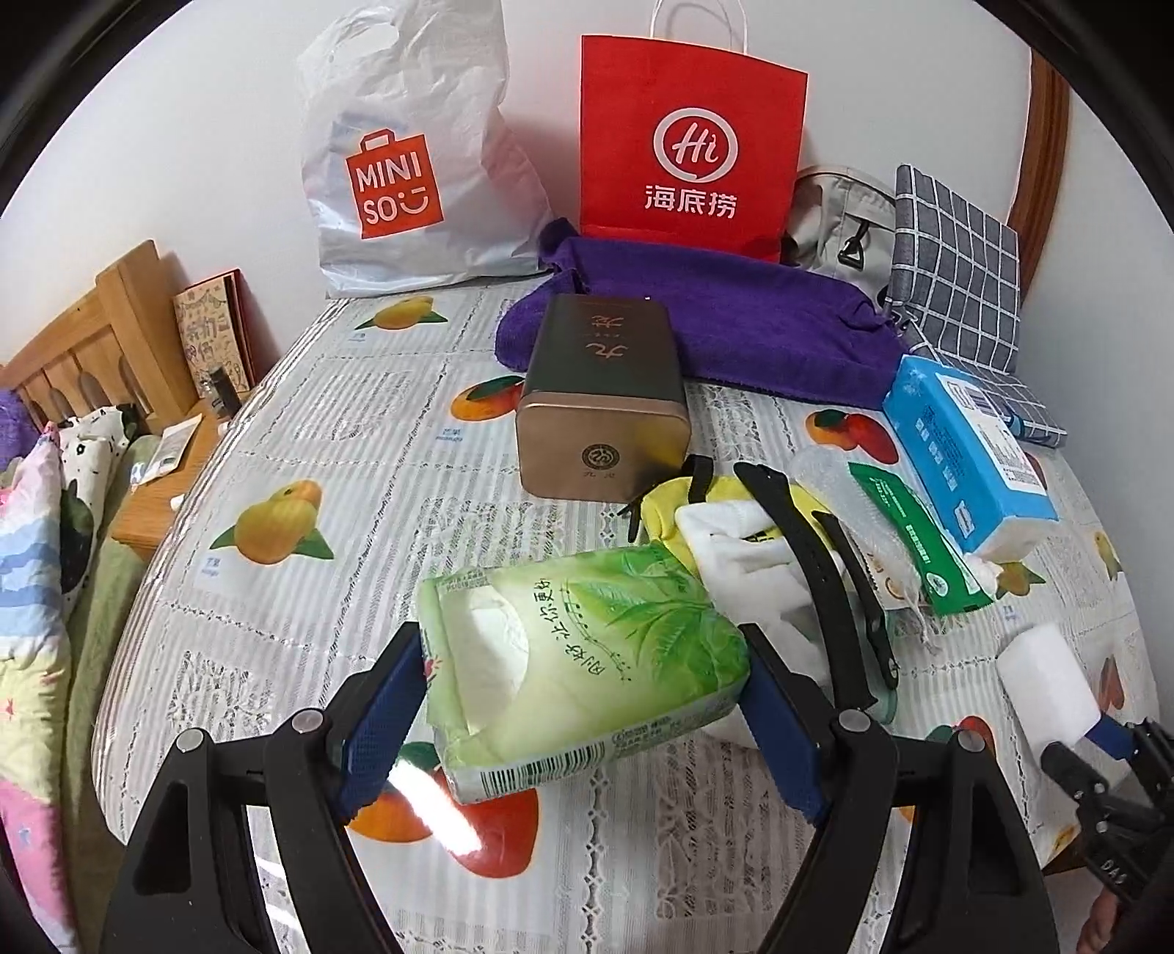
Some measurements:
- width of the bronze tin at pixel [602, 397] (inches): 3.0
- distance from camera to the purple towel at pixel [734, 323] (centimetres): 37.2
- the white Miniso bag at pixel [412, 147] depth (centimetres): 26.5
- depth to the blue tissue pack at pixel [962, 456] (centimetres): 21.4
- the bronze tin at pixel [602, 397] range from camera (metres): 0.198
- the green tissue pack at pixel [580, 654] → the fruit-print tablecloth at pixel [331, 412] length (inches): 11.2
